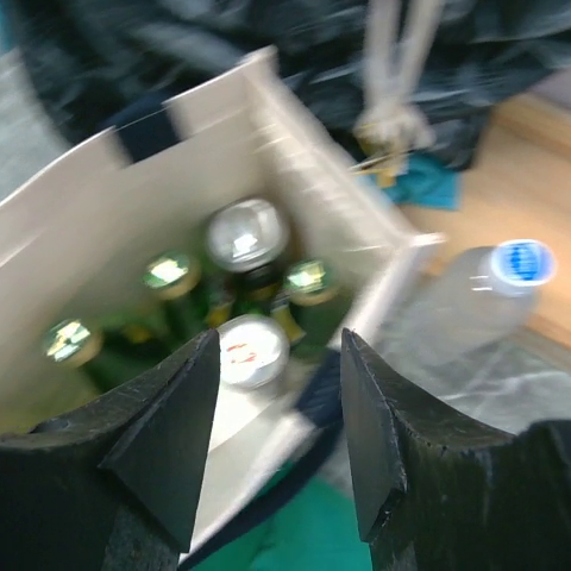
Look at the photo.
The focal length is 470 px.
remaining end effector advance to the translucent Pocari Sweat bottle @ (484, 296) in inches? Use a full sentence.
For the fingertips to be even with the translucent Pocari Sweat bottle @ (484, 296), the arm must advance 4.1 inches.
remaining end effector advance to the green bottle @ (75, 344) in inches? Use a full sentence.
For the fingertips to be even with the green bottle @ (75, 344), the arm must advance 2.6 inches.
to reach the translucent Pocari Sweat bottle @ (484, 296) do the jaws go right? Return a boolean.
True
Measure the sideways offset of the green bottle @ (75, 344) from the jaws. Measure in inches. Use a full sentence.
Compared with the fingertips, the green bottle @ (75, 344) sits off to the side by 5.0 inches to the left.
